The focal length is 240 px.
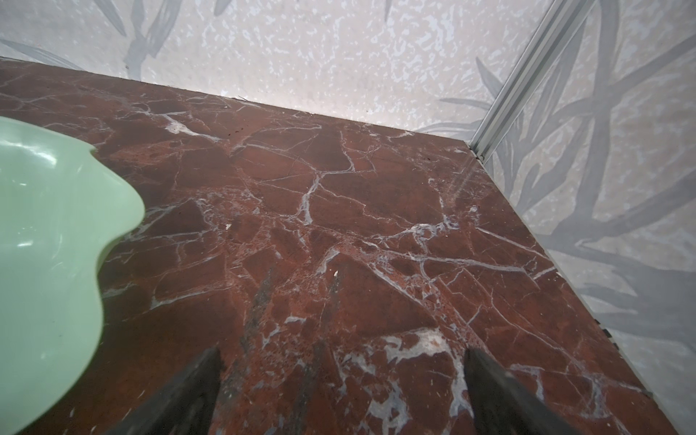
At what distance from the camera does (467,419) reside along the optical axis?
155 mm

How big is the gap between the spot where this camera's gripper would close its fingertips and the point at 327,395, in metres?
0.074

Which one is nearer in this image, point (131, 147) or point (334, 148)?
point (131, 147)

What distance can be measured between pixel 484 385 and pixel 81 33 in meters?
0.569

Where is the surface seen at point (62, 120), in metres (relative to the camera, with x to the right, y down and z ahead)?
(-0.299, -0.100, 0.264)

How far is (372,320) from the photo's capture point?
18.6 cm

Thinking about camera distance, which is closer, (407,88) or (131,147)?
(131,147)

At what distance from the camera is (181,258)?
0.187 metres

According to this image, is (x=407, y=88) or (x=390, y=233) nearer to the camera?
(x=390, y=233)

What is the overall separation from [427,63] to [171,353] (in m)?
0.466

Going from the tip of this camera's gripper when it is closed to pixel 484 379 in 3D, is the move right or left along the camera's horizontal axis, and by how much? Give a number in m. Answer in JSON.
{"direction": "right", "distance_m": 0.048}

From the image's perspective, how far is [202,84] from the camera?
39.4cm

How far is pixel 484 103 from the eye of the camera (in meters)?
0.441

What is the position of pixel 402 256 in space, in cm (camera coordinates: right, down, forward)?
(6.0, 3.5, 23.4)

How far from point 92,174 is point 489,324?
296 millimetres

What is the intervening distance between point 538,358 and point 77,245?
332 mm

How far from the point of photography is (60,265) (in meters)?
0.155

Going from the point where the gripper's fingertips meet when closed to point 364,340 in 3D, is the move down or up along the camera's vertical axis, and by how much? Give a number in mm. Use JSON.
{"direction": "down", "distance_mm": 31}

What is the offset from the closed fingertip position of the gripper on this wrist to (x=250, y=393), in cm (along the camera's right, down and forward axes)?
(-5.0, 4.4, 4.7)

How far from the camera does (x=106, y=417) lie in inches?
4.76

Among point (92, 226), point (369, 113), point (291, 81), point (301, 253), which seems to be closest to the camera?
point (92, 226)

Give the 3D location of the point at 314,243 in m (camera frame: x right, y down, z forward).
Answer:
(-0.023, 0.021, 0.223)

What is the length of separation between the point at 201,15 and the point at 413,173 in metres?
0.357

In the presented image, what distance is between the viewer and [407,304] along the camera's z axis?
20.1 cm

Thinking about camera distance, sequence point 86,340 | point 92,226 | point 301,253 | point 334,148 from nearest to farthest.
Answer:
point 86,340, point 92,226, point 301,253, point 334,148

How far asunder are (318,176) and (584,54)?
1.294ft

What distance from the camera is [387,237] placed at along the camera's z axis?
24.6cm
